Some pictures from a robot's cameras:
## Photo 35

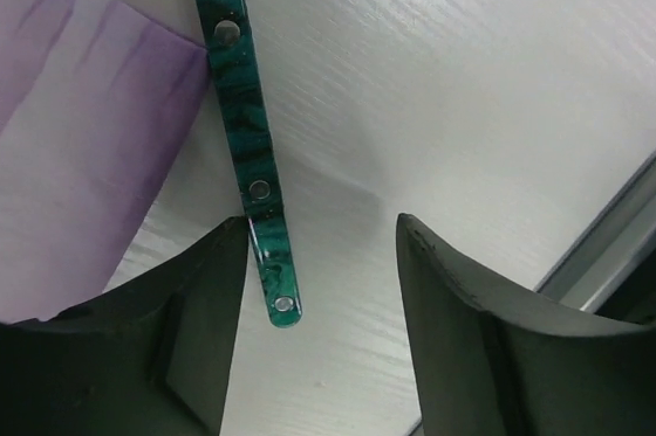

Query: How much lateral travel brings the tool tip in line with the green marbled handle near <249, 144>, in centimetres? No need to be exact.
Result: 2 cm to the left
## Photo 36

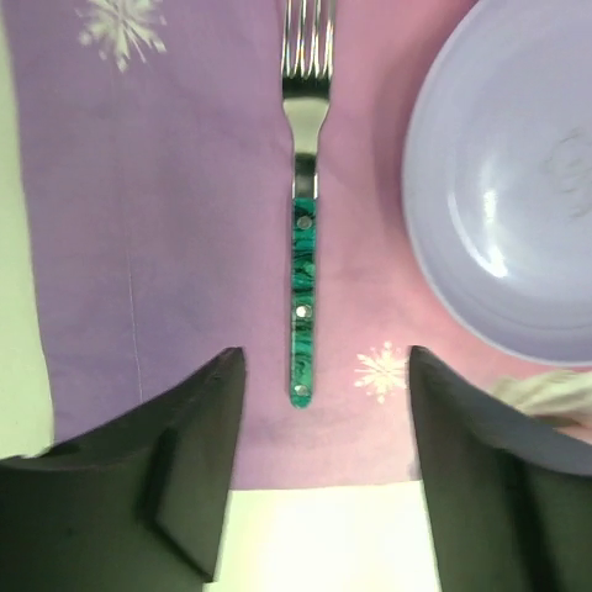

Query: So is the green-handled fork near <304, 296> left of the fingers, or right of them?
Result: left
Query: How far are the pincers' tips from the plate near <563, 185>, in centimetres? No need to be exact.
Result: 18 cm
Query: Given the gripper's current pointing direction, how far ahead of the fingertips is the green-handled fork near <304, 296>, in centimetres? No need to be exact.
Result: 8 cm
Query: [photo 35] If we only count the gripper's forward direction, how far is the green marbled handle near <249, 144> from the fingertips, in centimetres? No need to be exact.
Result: 1 cm
